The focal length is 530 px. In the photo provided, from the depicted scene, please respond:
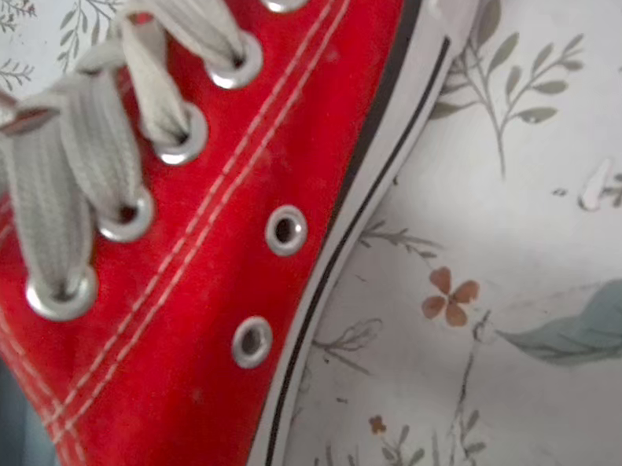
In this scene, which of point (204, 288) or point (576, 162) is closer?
point (204, 288)

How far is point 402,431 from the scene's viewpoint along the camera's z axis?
11.6 centimetres

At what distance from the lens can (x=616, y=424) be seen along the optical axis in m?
0.096

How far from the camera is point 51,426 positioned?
0.082 metres

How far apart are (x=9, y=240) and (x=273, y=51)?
2.08 inches

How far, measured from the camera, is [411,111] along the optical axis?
0.116 meters

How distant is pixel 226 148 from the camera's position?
0.304 ft

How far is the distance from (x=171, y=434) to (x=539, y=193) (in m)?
0.086

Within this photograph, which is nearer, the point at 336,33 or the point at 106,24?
the point at 336,33

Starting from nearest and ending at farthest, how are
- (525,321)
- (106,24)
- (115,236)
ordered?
(115,236), (525,321), (106,24)

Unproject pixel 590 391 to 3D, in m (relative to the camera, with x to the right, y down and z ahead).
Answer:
(0.055, 0.029, 0.099)

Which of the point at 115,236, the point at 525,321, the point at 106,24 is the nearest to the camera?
the point at 115,236

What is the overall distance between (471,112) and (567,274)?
41 mm

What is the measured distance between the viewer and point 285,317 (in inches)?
3.89

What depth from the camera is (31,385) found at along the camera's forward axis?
0.082 meters

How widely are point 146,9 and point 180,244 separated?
42mm

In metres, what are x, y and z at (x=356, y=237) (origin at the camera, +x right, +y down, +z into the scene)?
(0.011, 0.001, 0.128)

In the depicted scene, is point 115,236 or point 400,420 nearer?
point 115,236

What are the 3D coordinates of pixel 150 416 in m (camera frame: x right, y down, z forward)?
(-0.025, 0.027, 0.085)

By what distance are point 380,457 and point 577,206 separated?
67 mm

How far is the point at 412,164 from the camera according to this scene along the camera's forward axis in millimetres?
127

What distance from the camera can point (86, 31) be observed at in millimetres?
205

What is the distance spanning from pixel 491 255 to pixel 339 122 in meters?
0.044
